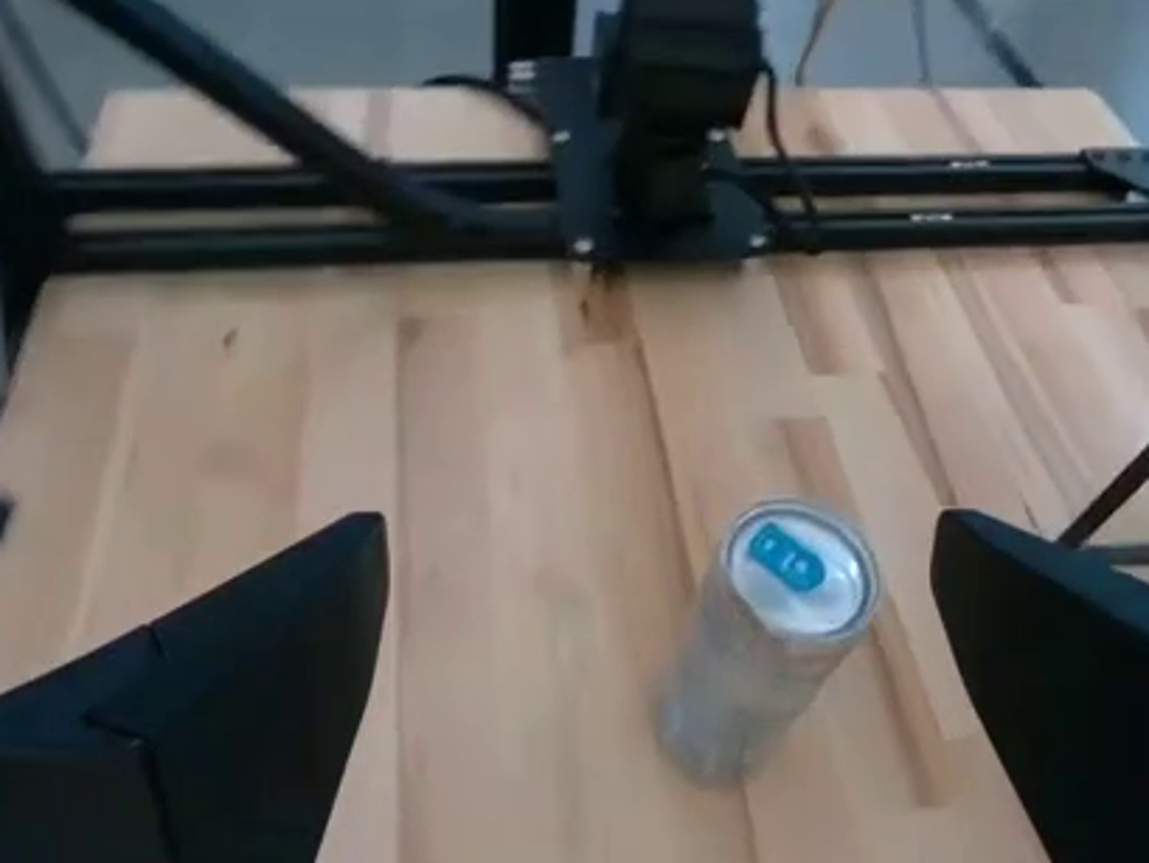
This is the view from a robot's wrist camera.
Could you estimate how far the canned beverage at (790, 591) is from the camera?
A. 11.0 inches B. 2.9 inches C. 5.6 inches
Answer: A
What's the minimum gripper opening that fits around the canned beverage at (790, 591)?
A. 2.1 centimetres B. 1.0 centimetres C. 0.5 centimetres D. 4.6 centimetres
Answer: D
